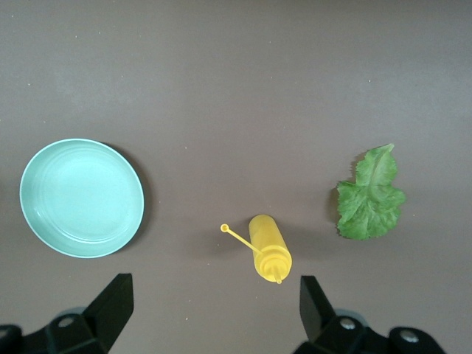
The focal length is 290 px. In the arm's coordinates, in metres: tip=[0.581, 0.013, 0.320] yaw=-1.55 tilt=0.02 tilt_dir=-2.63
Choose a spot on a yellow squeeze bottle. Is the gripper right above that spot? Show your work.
Yellow squeeze bottle: at (268, 254)
Spot straight below the gripper: (227, 188)
Error right in the image ~ 0.052 m
Error up in the image ~ -0.060 m
Image right, in the arm's axes = (cos(yaw), sin(yaw)) = (cos(-1.55), sin(-1.55)) = (0.021, -1.000)
Image up, in the arm's axes = (-sin(yaw), cos(yaw)) = (1.000, 0.021)
Move = error right * image right + error up * image up = 0.052 * (0.021, -1.000) + (-0.060) * (1.000, 0.021) = (-0.059, -0.053) m
Goal = tip + move = (0.581, 0.013) + (-0.059, -0.053) = (0.522, -0.040) m
Length of the move = sqrt((-0.059)**2 + (-0.053)**2) = 0.079 m
Lined up (within 0.02 m)? 0.079 >= 0.02, so no
